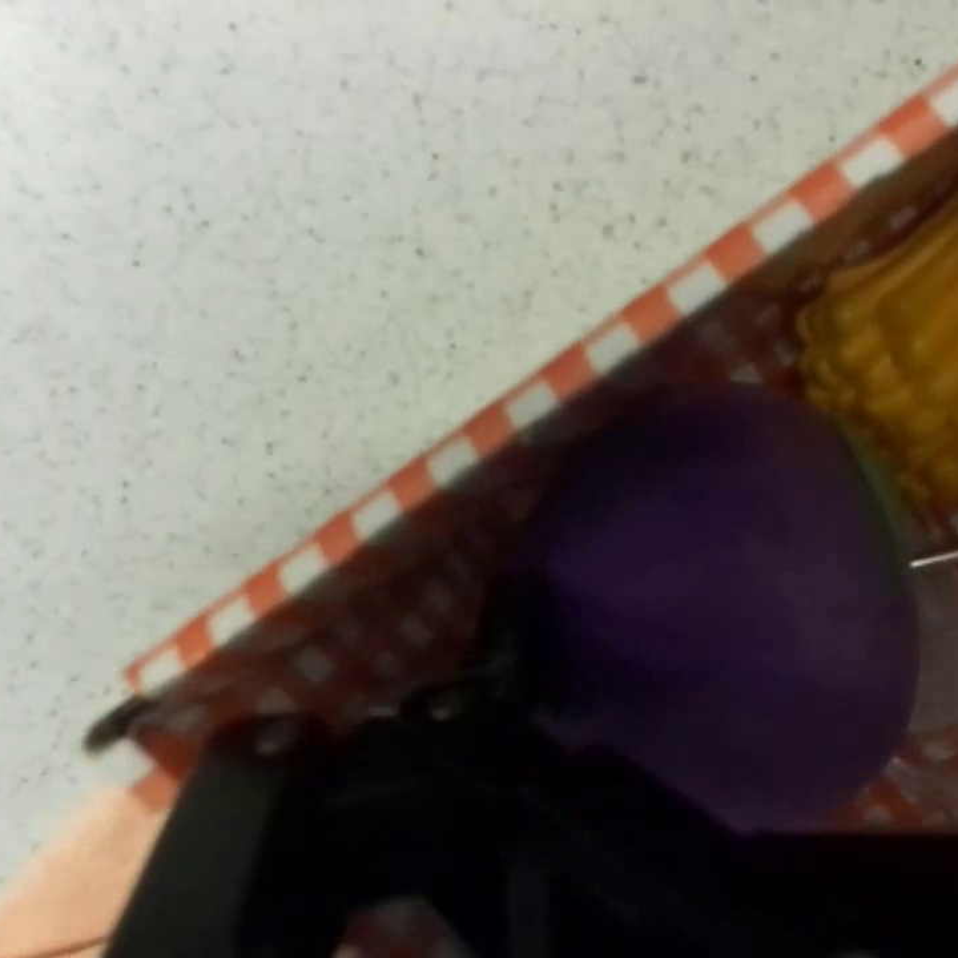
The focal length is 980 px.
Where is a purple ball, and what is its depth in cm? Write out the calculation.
Location: (712, 600)
Edges: (540, 502), (914, 688)
Apparent span = √((914 - 540)² + (688 - 502)²) = 418 px
Real span ≈ 6.5 cm
Distance from the camera = focal length · real span / apparent span = 980 · 6.5 / 418 = 15.2 cm
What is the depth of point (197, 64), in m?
0.182
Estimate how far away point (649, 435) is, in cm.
15.2
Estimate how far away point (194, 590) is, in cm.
22.0
